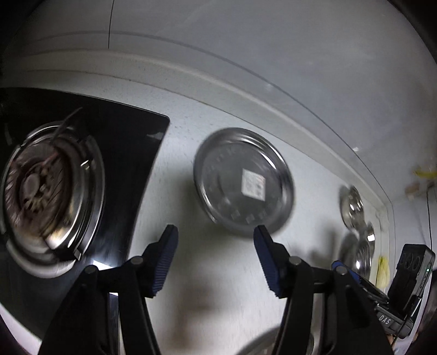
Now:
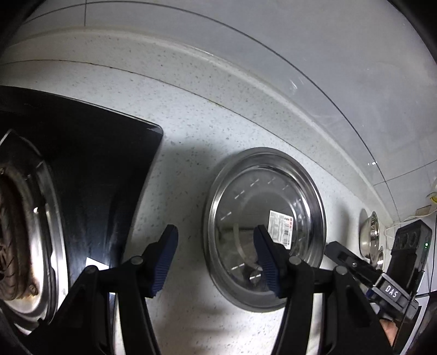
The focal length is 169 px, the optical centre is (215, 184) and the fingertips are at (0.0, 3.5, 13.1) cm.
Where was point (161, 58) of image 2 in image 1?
[165, 74]
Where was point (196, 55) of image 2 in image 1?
[189, 72]
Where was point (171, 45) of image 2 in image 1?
[172, 66]
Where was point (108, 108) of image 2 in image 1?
[132, 106]
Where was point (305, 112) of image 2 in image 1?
[266, 102]
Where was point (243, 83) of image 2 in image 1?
[220, 88]
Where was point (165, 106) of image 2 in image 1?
[170, 105]
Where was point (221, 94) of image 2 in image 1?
[207, 96]
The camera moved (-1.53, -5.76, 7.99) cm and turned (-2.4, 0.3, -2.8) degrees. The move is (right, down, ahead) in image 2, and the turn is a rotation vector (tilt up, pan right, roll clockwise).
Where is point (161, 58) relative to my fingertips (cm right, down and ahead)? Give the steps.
Match in image 1: (165, 74)
Lens distortion: too large to triangulate
Estimated depth ≈ 13.1 cm
Right of the camera ≈ -5.6 cm
Down from the camera ≈ -12.9 cm
From the fingertips = (right, down, depth) - fingertips = (-5.6, -12.9, 13.1) - (0.0, 3.5, 13.1) = (-5.6, -16.4, 0.0) cm
If I closed now, would that point be between the fingertips? no
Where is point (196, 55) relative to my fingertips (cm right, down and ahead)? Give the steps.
Match in image 1: (189, 72)
Lens distortion: too large to triangulate
Estimated depth ≈ 13.0 cm
Right of the camera ≈ -1.8 cm
Down from the camera ≈ -12.7 cm
From the fingertips = (right, down, depth) - fingertips = (-1.8, -12.7, 13.0) - (0.0, 3.5, 13.1) = (-1.8, -16.2, -0.1) cm
If I closed now, would that point be between the fingertips? no
